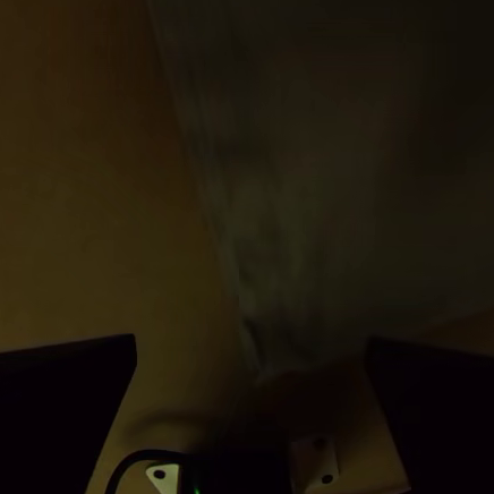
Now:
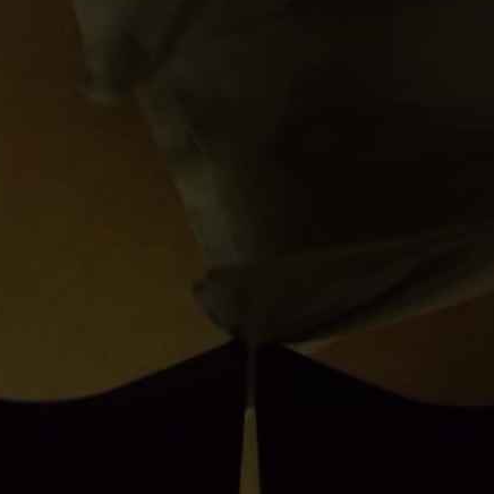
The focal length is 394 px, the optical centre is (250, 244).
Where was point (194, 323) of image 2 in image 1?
[121, 64]
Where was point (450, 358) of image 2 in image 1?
[425, 171]
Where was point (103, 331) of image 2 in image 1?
[23, 76]
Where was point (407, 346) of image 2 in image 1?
[373, 136]
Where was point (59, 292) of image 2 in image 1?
out of view
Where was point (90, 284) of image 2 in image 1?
[21, 25]
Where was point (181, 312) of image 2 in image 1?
[110, 50]
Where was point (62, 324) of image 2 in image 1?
out of view
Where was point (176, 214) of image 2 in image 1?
out of view
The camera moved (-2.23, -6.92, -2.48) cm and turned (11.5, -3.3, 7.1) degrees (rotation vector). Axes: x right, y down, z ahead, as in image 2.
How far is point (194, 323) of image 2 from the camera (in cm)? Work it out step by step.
Match in image 1: (121, 64)
Lens distortion: too large to triangulate
Depth: about 16.9 cm
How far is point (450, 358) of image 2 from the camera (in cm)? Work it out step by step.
Match in image 1: (425, 171)
Lens distortion: too large to triangulate
Depth: about 17.9 cm
